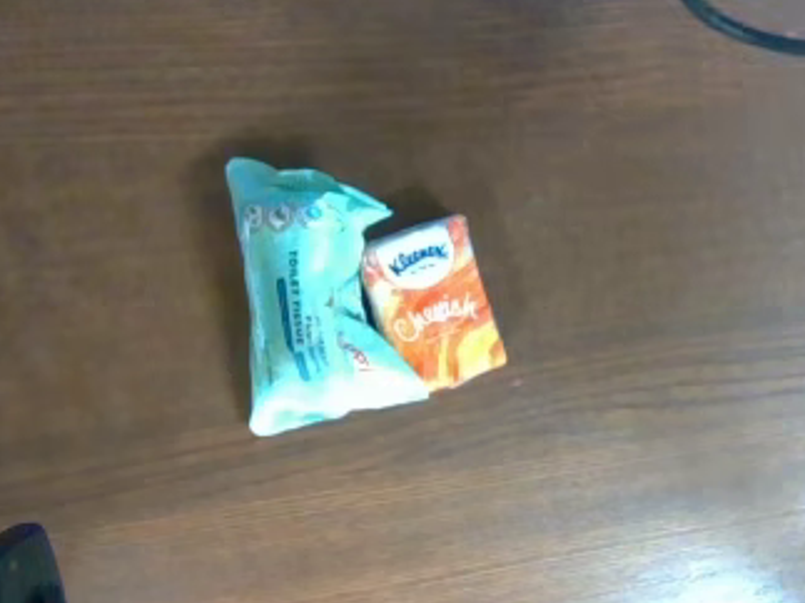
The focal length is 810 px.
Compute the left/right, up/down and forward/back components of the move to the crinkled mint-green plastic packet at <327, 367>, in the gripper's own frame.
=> Left 0.061 m, then down 0.119 m, then forward 0.231 m
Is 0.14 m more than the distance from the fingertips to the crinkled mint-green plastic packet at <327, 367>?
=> No
